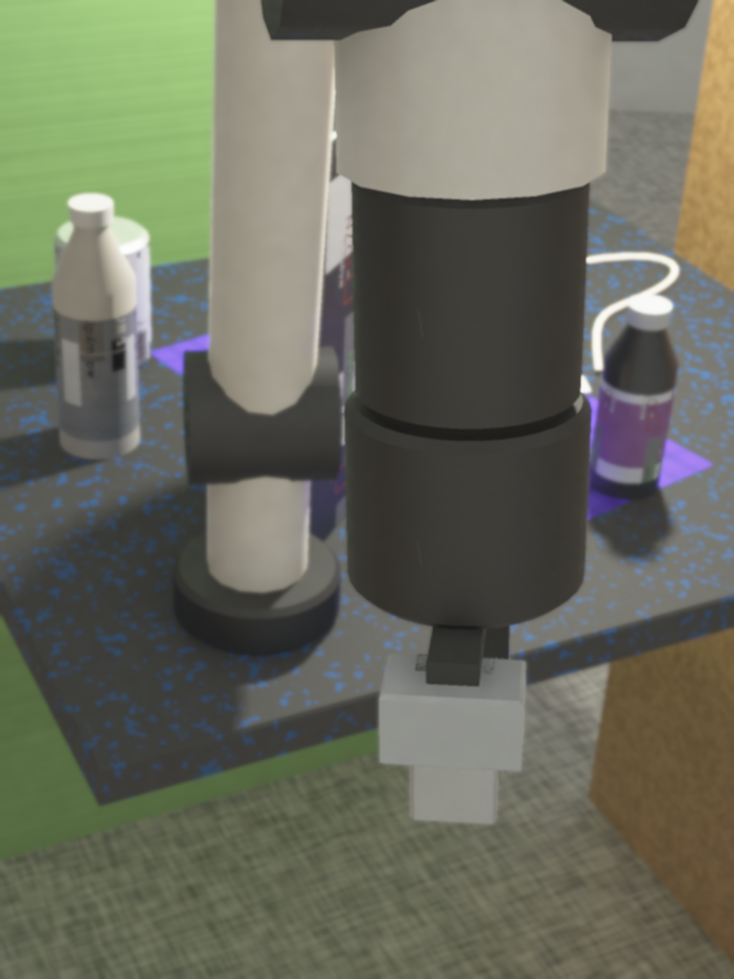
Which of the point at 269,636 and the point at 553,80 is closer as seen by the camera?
the point at 553,80

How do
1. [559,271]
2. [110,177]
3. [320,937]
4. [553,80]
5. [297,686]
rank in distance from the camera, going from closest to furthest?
[553,80] → [559,271] → [297,686] → [110,177] → [320,937]

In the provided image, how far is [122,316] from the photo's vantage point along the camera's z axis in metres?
1.18

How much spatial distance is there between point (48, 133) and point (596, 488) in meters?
0.73

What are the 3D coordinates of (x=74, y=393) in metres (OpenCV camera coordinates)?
(-0.212, -0.070, 1.207)

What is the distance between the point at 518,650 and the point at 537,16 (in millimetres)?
740

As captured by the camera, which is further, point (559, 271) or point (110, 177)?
point (110, 177)

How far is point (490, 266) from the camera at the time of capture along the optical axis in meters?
0.37

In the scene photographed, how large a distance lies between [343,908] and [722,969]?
1.508ft

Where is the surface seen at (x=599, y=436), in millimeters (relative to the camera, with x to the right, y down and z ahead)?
(169, -38, 1209)

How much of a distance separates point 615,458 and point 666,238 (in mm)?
2818

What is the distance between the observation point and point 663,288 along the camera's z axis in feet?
5.04

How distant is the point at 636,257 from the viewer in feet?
5.23

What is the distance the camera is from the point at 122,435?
1231mm

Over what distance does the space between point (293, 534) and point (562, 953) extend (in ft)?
3.75

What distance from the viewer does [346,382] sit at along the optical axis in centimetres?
111.5

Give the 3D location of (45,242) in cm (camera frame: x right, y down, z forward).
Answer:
(-32.8, -25.2, 169.9)

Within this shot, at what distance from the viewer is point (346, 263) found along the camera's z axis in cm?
106.0

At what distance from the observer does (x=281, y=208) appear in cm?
87.6

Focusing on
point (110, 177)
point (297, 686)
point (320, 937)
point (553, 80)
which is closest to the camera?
point (553, 80)

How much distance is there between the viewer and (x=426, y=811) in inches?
16.42

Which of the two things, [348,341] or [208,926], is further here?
[208,926]

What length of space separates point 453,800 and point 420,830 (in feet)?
5.88
